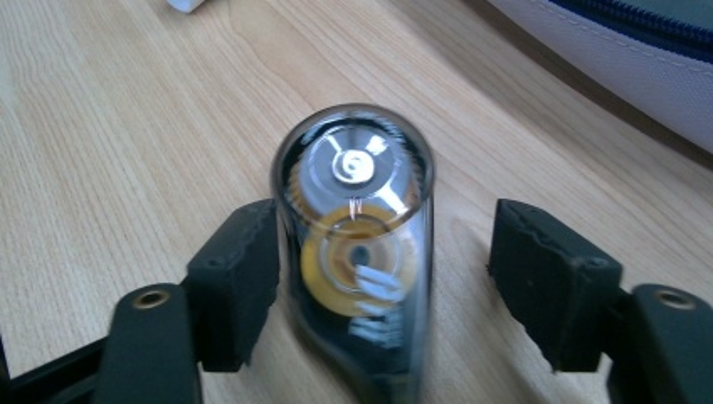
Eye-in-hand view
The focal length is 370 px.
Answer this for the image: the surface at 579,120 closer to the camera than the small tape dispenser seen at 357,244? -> nope
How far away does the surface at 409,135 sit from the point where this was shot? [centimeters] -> Around 10.5 centimeters.
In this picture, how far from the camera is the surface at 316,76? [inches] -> 5.8 inches.
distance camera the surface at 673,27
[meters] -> It's roughly 0.093 meters from the lens.
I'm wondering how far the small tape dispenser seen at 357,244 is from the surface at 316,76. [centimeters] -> Around 8.6 centimeters.
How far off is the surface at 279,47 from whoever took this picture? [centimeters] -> Depth: 15.8 centimeters.
